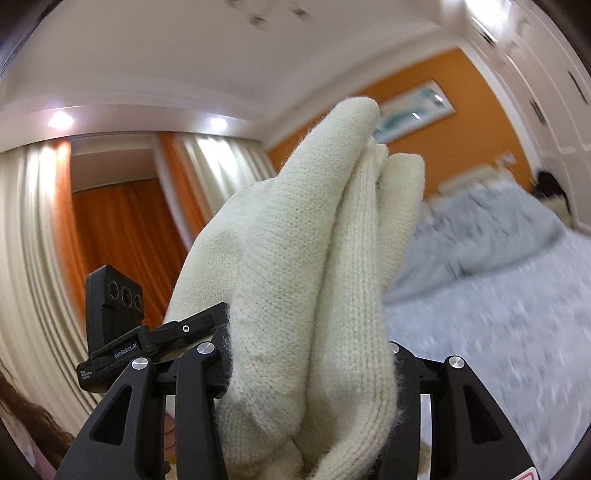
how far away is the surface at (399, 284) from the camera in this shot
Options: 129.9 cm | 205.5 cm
129.9 cm

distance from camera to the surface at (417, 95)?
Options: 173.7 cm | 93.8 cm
173.7 cm

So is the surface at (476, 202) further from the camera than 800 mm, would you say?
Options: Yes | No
Yes

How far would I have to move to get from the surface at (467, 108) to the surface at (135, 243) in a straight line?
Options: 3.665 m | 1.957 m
3.665 m

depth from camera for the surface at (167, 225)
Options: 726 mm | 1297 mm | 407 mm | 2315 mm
2315 mm

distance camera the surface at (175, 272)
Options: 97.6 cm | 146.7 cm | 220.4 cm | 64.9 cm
220.4 cm

